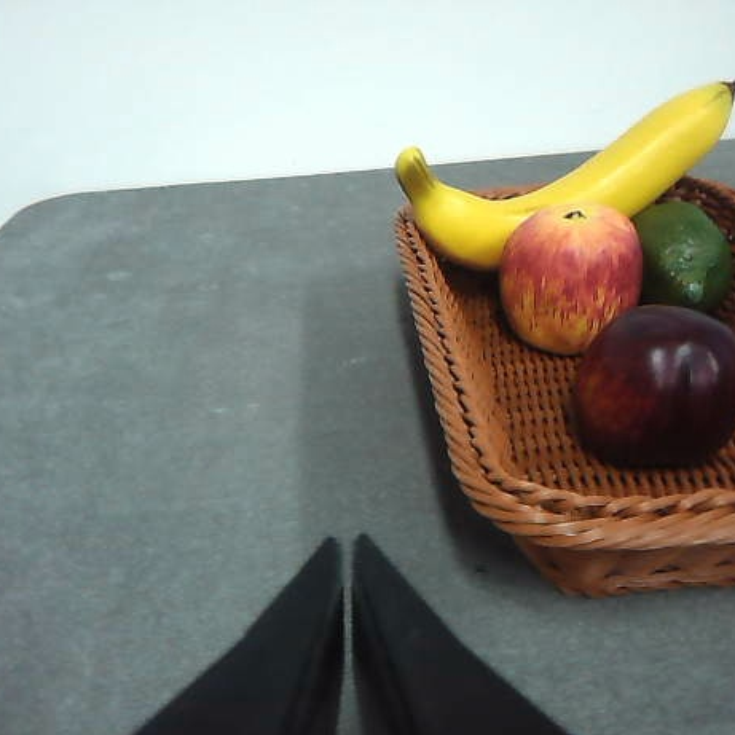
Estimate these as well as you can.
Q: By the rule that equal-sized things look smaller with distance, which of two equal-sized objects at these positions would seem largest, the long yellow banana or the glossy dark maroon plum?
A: The glossy dark maroon plum.
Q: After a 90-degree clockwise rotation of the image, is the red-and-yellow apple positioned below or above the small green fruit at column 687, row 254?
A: Above.
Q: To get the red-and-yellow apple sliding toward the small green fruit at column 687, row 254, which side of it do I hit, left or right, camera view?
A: Left.
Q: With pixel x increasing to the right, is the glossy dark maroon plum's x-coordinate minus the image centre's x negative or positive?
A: Positive.
